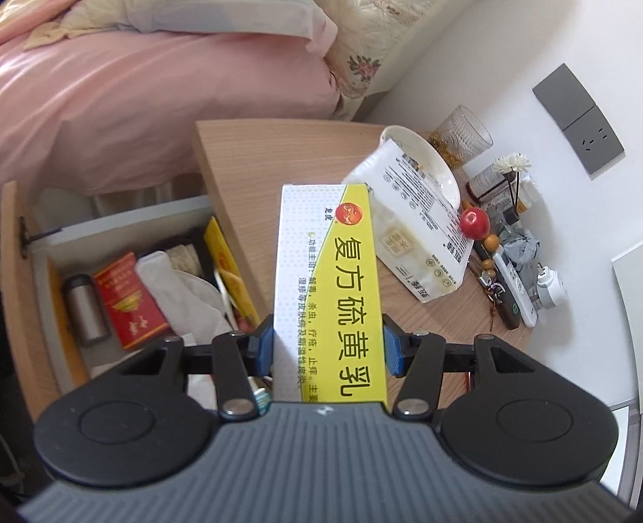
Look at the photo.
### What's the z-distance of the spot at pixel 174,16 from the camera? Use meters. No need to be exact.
Approx. 0.27 m.

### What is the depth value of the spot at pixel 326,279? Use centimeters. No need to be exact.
Approx. 13 cm.

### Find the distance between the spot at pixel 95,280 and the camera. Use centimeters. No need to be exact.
Approx. 24 cm.

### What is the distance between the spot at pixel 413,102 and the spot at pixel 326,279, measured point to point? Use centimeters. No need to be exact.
Approx. 53 cm.

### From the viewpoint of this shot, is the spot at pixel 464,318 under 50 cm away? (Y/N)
Y.

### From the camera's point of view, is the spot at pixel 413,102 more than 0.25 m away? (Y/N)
Y.

